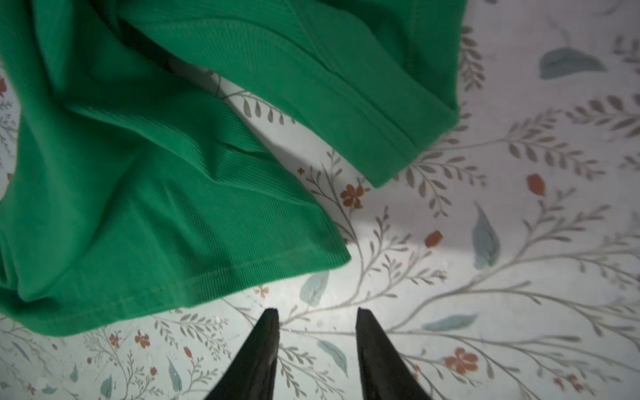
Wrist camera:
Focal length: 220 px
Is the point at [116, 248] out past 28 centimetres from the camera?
no
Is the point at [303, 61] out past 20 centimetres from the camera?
no
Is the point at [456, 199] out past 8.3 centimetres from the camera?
yes
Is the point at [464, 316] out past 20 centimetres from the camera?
no
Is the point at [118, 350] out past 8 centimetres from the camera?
yes
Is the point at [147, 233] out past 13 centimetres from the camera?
yes
